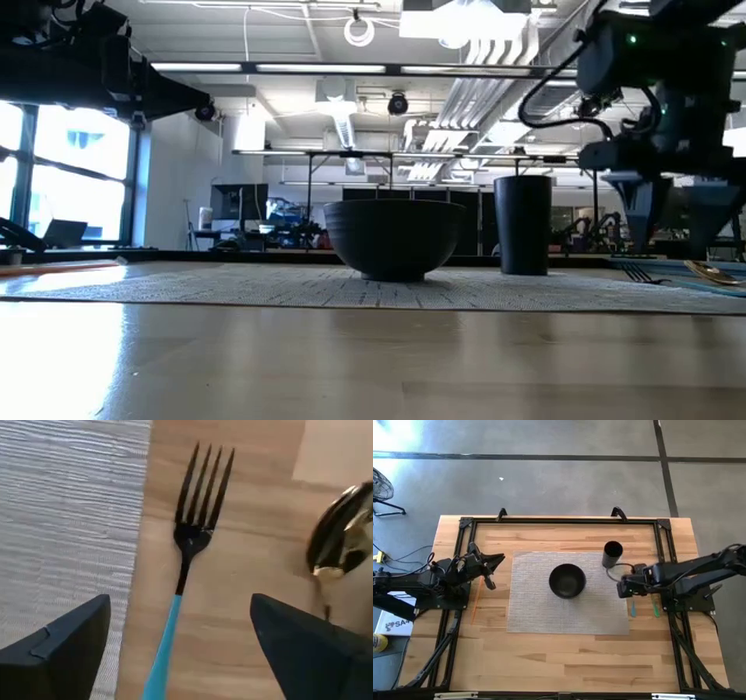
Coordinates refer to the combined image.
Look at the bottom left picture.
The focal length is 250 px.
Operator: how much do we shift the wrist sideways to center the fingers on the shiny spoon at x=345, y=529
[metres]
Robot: Estimate: 0.085 metres right.
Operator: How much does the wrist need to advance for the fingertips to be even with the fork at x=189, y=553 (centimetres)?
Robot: About 3.9 centimetres.
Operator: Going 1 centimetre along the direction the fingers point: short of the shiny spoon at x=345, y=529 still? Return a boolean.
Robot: true
